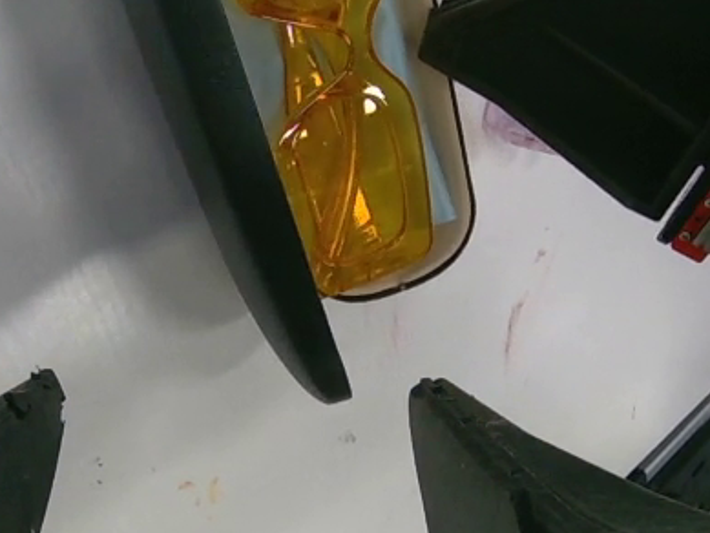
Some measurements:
A string stretched from the spot at pixel (678, 340) to the spot at pixel (404, 460) would measure twenty-two centimetres.
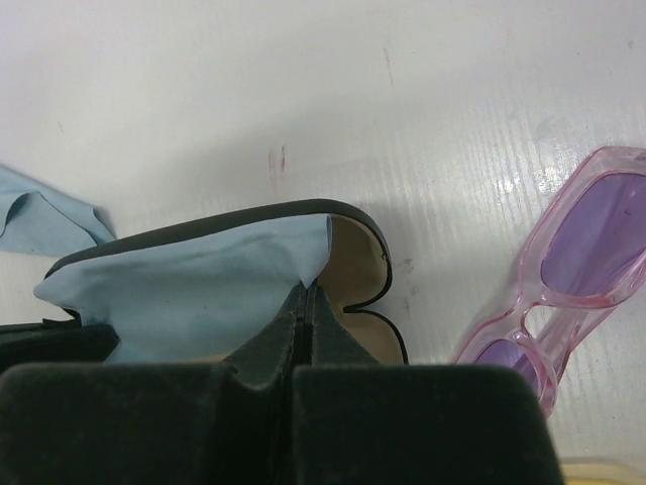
A string stretched from the spot at pixel (213, 88) to the spot at pixel (120, 63) would measure six centimetres.
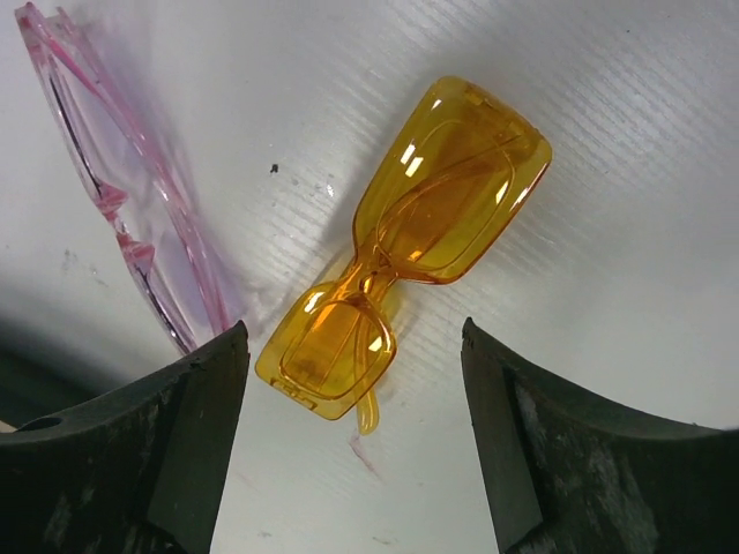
A string stretched from the spot at pixel (388, 232) to the spot at pixel (334, 261) would measure four centimetres.
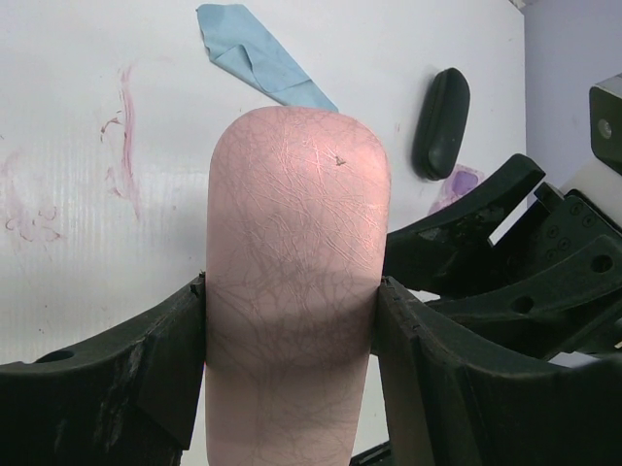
A string stretched from the spot at pixel (248, 446) to the spot at pixel (501, 97) would measure seventy-two centimetres.
